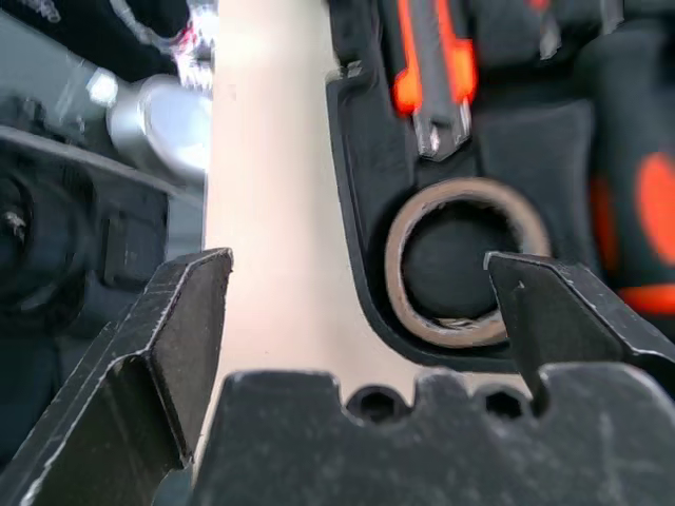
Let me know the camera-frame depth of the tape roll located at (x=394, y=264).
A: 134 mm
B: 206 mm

A

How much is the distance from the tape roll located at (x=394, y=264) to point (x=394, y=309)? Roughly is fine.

14 mm

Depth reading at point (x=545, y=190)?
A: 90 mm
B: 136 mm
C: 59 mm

B

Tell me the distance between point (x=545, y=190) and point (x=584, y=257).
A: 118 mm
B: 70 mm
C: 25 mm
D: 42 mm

C

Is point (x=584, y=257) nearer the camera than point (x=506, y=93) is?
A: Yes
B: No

A

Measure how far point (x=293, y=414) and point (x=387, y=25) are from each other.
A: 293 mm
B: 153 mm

B

